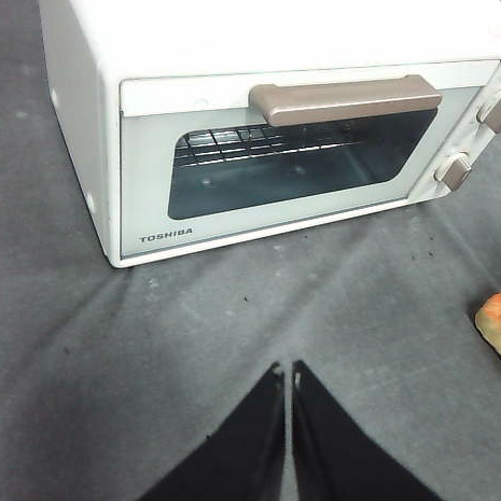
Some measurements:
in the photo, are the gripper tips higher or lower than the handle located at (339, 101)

lower

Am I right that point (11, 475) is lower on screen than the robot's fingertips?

yes

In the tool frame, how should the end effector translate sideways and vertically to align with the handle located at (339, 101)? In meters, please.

0.031 meters right / 0.057 meters up

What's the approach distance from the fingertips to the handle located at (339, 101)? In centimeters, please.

19.8 centimeters

